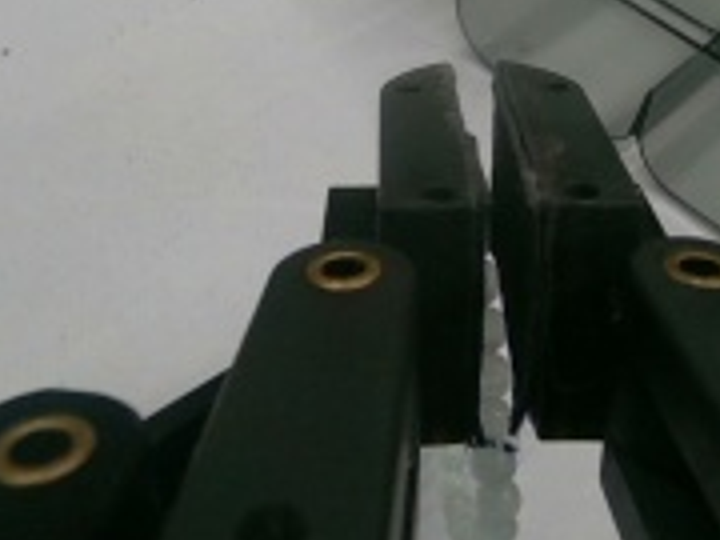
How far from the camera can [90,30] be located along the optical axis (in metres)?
0.23

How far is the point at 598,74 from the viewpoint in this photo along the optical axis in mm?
202

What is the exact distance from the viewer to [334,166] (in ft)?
0.69

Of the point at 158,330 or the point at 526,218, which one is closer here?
the point at 526,218

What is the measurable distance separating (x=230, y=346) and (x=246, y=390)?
0.12 metres

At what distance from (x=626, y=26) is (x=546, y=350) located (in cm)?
12.4

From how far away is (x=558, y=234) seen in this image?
0.267 feet

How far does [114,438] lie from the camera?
0.212 ft

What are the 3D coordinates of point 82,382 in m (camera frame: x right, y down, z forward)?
(-0.054, 0.022, 0.178)

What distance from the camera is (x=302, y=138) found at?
21.5 centimetres

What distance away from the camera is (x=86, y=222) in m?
0.20

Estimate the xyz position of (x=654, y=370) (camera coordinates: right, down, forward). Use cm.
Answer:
(2.5, 0.8, 7.1)

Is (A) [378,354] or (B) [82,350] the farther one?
(B) [82,350]

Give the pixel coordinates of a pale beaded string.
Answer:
[486,486]

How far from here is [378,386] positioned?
0.209 ft

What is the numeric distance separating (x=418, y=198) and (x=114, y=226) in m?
0.13

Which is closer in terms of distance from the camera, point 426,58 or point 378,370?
point 378,370
